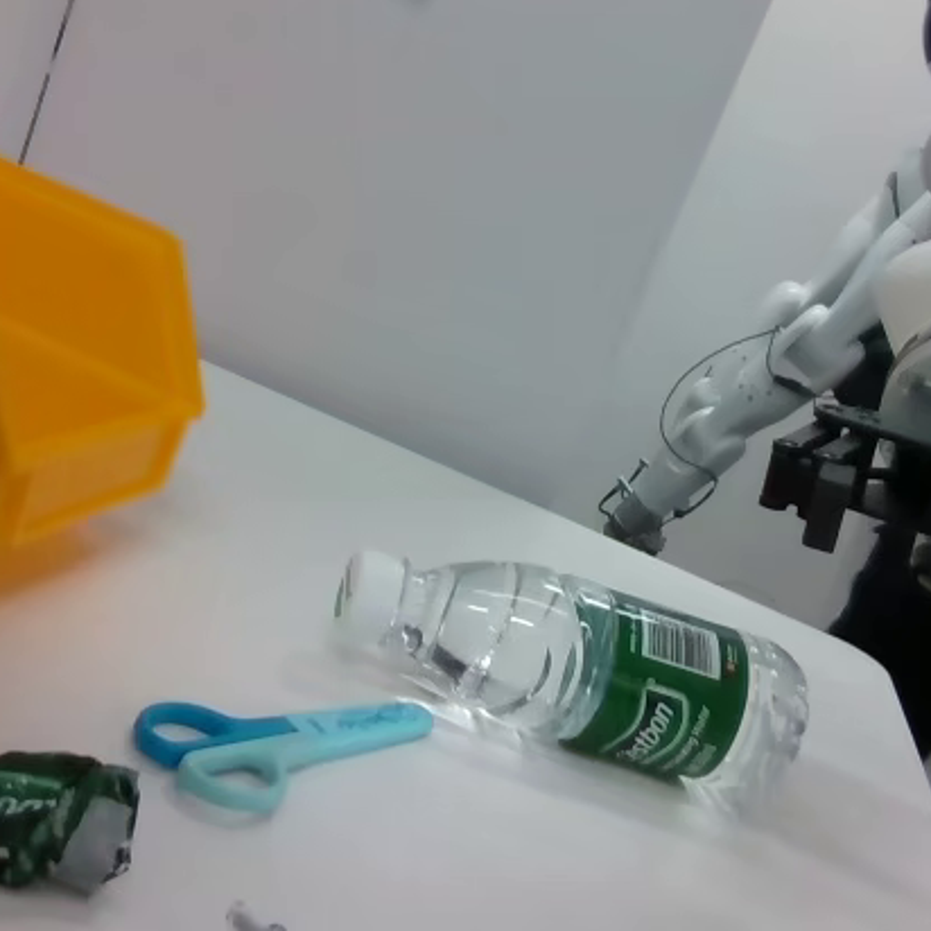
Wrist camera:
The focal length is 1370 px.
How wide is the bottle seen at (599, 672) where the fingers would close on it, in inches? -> Approx. 2.4 in.
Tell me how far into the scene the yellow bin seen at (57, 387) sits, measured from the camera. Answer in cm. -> Approx. 54.9 cm.
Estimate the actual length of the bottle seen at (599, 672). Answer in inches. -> Approx. 7.0 in.
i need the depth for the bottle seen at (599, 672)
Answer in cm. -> Approx. 49.3 cm.
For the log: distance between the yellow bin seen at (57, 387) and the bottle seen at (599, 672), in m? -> Approx. 0.237 m.
